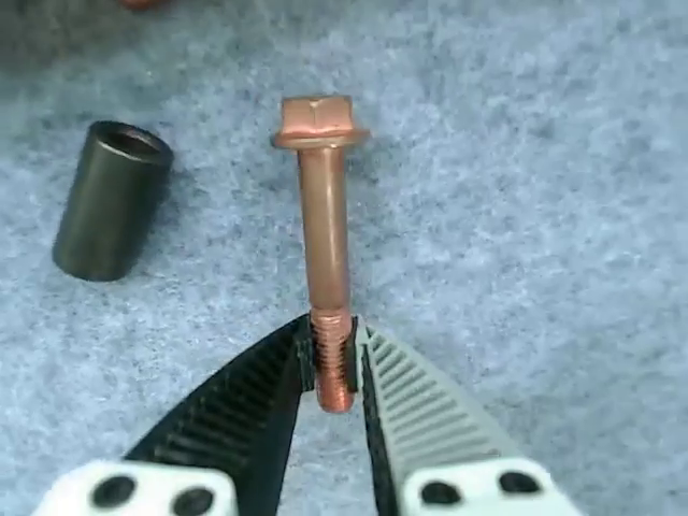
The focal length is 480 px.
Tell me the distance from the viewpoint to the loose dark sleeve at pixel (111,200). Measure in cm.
Maybe 10.4 centimeters.

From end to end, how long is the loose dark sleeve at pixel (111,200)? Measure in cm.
Best guess, 3.7 centimeters.

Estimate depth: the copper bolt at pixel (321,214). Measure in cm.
Maybe 10.3 centimeters.

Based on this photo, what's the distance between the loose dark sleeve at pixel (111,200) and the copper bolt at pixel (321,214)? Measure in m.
0.045 meters

